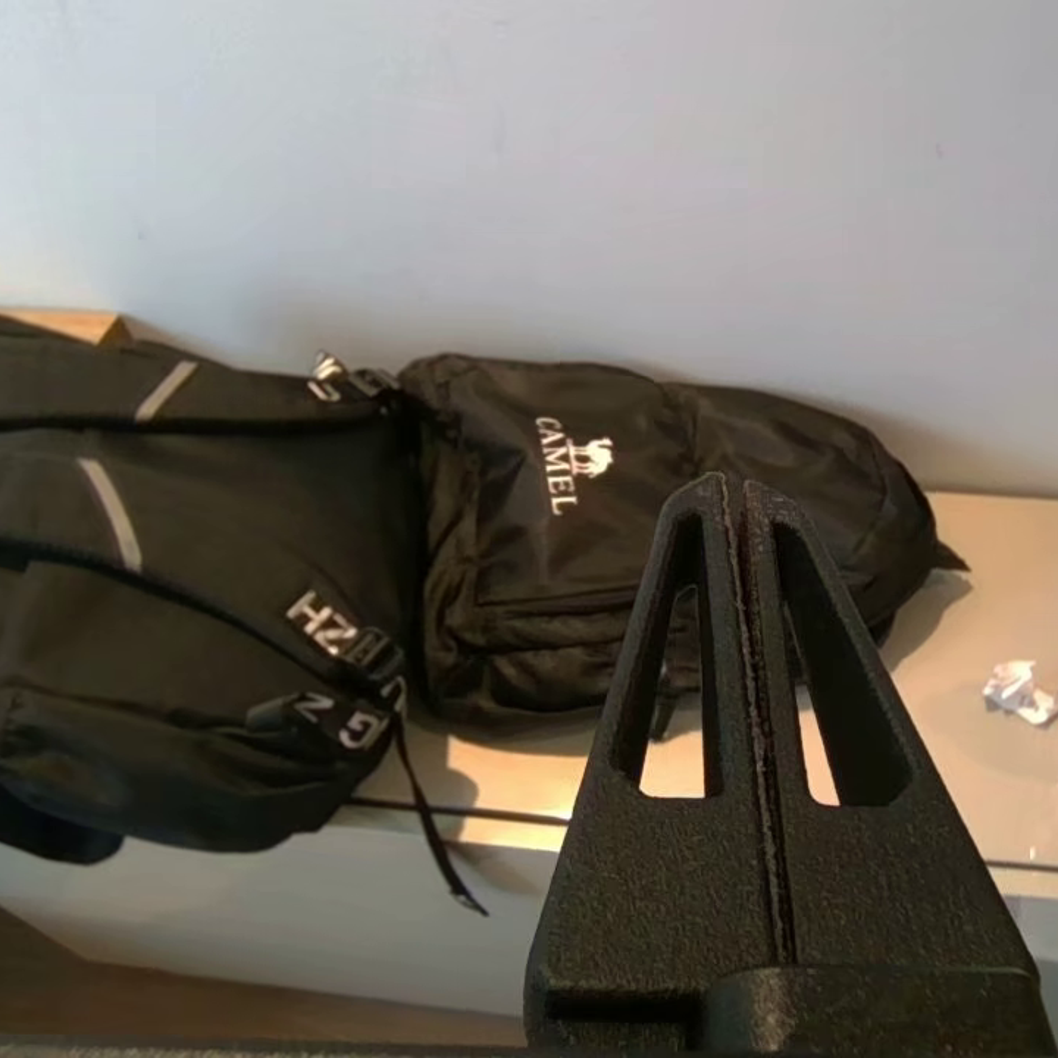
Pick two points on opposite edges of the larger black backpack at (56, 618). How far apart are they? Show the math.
Real span ≈ 33.2 cm
Opposite edges: (30, 850), (87, 347)
Span in the image = √((87 − 30)² + (850 − 347)²) = 506 px
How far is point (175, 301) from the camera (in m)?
0.80
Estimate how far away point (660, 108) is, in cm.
62.0
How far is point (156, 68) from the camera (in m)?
0.64
